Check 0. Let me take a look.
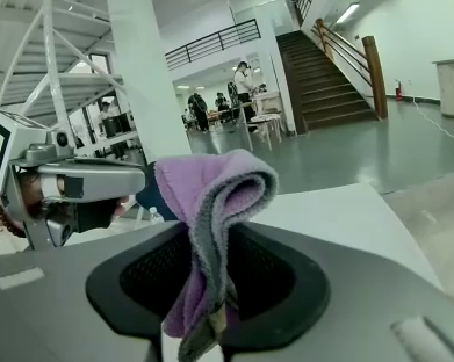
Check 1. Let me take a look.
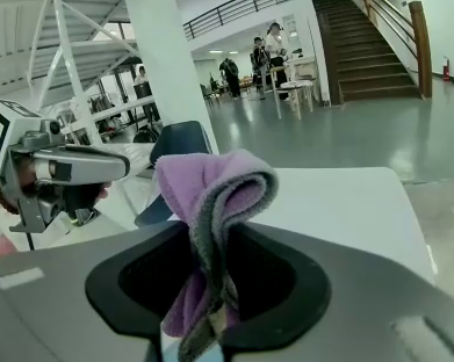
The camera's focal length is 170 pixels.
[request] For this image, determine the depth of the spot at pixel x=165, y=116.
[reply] 103 cm
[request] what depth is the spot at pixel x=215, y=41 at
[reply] 503 cm
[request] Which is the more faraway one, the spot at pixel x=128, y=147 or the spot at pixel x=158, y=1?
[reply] The spot at pixel x=128, y=147
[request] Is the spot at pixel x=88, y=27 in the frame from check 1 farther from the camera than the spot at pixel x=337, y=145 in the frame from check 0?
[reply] No
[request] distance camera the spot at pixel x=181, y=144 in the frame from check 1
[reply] 98 cm
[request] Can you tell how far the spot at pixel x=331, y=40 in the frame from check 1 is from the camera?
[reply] 165 cm
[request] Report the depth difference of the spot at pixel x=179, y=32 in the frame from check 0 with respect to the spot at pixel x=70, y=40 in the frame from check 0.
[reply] 439 cm
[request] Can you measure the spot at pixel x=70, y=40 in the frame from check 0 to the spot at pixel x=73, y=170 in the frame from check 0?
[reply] 155 cm
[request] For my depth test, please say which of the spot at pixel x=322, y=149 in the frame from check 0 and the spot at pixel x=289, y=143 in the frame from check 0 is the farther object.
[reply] The spot at pixel x=289, y=143 in the frame from check 0
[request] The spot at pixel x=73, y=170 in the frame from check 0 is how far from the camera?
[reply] 12 cm
